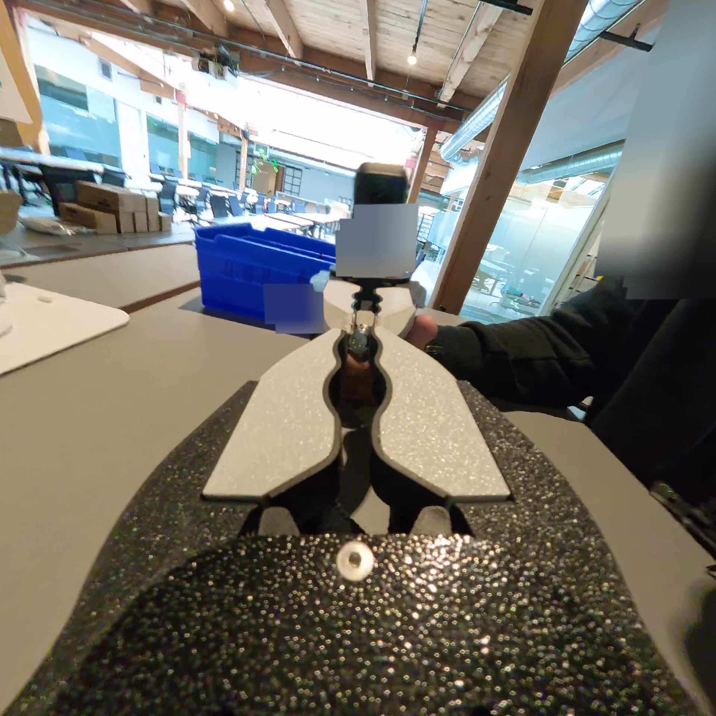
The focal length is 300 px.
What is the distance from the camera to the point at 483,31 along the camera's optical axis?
9.951 ft

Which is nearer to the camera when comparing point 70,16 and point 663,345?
point 663,345

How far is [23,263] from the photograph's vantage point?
1.344 meters

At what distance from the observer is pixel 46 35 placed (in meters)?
4.734

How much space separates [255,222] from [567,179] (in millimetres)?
3961

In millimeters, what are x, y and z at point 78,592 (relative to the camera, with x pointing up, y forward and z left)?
(-100, 128, 119)

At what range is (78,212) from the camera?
2.029 metres

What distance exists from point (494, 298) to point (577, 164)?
1.595m

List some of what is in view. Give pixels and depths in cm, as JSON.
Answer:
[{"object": "bolt", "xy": [359, 341], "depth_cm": 13.7}, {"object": "black sleeve", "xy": [542, 360], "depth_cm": 37.2}, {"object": "table", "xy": [116, 407], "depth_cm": 22.3}, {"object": "blue plastic bin", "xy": [248, 267], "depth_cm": 38.9}]

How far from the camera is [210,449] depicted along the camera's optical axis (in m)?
0.073

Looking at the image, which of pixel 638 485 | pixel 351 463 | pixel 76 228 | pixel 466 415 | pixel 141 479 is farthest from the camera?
pixel 76 228

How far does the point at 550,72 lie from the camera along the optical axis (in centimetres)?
139.7

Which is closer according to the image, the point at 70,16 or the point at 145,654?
the point at 145,654

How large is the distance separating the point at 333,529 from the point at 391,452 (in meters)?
0.131

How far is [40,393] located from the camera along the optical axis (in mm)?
217

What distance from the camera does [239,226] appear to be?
0.505 meters

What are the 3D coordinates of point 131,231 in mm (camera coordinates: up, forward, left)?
(966, 2284, 1720)

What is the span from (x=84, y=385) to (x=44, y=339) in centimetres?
8.2
